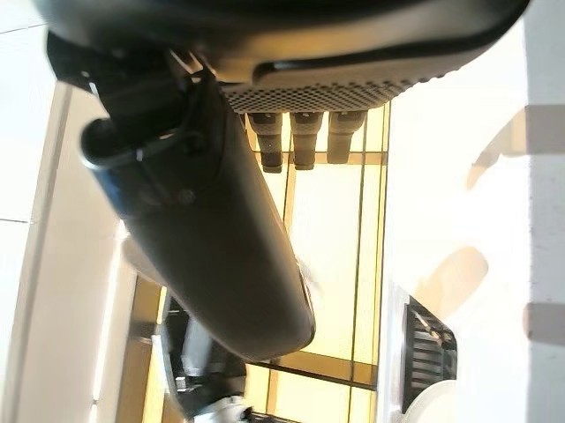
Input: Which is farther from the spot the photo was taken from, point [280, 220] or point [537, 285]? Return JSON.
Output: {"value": "point [537, 285]"}
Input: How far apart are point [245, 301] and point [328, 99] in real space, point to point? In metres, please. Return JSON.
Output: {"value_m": 0.061}
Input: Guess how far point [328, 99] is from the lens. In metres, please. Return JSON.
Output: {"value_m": 0.073}
